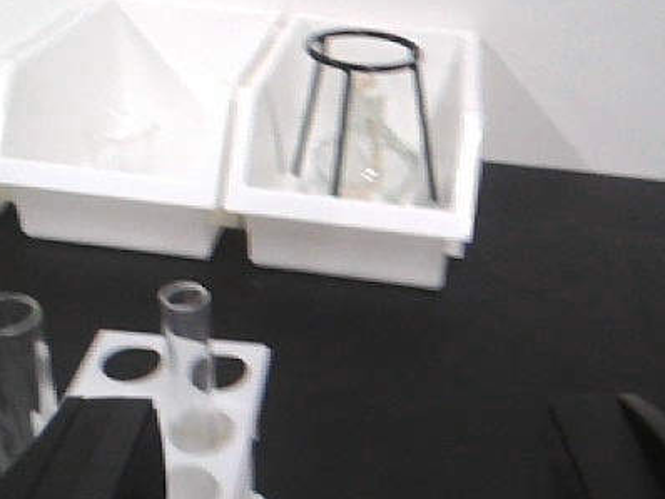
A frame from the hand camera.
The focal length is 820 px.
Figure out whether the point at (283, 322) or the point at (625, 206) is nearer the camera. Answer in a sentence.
I'd say the point at (283, 322).
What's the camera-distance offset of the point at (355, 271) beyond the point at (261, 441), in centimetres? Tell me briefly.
Just about 12.6 cm.
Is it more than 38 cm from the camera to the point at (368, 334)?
yes
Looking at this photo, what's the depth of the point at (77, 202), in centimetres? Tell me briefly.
Estimated at 55.0 cm.
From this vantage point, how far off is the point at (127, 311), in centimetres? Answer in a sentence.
The camera is 51.5 cm from the point at (127, 311).
